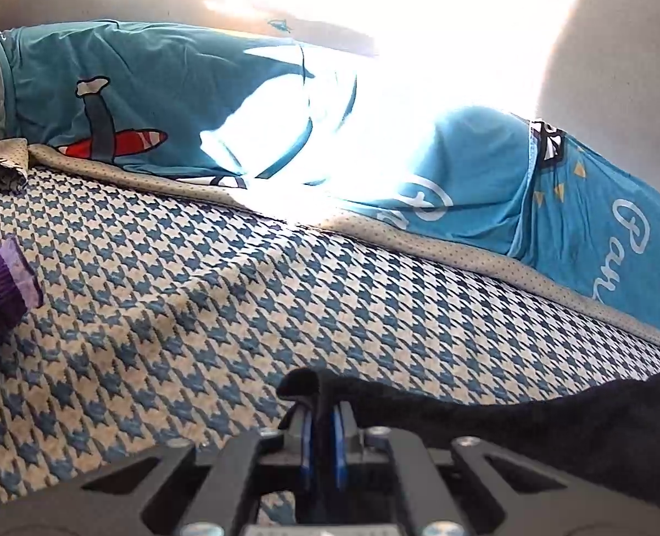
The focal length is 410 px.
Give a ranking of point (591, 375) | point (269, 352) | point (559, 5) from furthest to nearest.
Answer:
point (559, 5), point (591, 375), point (269, 352)

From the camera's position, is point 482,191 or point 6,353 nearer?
point 6,353

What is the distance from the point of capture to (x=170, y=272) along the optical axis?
310 mm

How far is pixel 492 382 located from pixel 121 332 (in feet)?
0.919

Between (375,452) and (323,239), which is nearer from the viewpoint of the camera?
(375,452)

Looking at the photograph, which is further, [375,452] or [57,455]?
[57,455]

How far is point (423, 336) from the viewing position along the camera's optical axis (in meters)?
0.325

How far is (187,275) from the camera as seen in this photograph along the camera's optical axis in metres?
0.309

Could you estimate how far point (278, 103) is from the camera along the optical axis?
16.18 inches

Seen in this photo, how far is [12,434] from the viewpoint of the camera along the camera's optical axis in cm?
16.4

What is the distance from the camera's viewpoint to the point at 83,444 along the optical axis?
0.596ft

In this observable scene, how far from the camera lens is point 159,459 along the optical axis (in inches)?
3.07

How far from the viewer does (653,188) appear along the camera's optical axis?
448 mm

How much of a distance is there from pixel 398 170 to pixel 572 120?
0.274m

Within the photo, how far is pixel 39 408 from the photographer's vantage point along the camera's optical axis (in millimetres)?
182

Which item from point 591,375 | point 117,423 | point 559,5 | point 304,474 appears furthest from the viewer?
point 559,5

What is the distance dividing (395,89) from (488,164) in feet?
0.425

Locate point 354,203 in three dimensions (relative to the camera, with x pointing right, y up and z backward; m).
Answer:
(0.027, 0.069, -0.438)

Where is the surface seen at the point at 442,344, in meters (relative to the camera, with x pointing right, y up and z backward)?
(0.093, -0.061, -0.323)

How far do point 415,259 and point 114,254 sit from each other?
0.949 feet

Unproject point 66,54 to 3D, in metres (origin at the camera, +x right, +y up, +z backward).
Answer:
(-0.319, 0.277, -0.377)

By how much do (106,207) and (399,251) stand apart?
29.9cm

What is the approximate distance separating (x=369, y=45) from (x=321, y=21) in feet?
0.220
